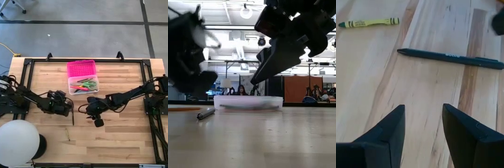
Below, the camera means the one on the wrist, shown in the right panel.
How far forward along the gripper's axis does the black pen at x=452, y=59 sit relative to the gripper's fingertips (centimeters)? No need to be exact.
Close to 10 centimeters.
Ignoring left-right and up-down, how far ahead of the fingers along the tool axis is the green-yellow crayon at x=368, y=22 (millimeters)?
143 millimeters from the fingertips.
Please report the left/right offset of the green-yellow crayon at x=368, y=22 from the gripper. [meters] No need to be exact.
Around 0.07 meters to the left.
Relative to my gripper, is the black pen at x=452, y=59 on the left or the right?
It's right for the black pen at x=452, y=59.
